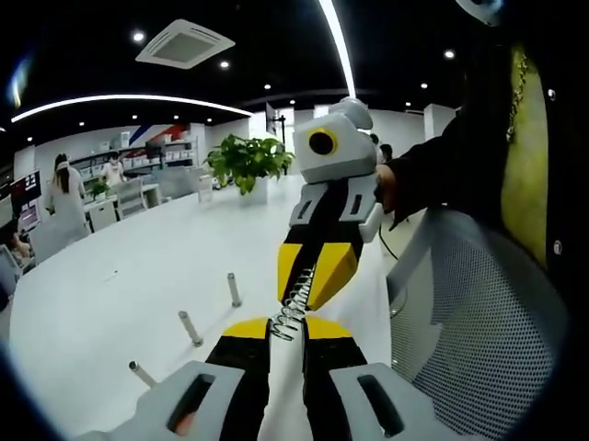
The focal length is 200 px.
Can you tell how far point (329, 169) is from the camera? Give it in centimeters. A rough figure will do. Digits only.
18
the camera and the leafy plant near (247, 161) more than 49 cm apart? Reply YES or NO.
YES.
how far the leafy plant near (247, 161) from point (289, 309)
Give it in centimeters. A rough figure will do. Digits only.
75
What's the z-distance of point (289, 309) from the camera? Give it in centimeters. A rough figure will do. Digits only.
12
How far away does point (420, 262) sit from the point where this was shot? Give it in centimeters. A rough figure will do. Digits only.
26
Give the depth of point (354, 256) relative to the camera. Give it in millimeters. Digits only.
129
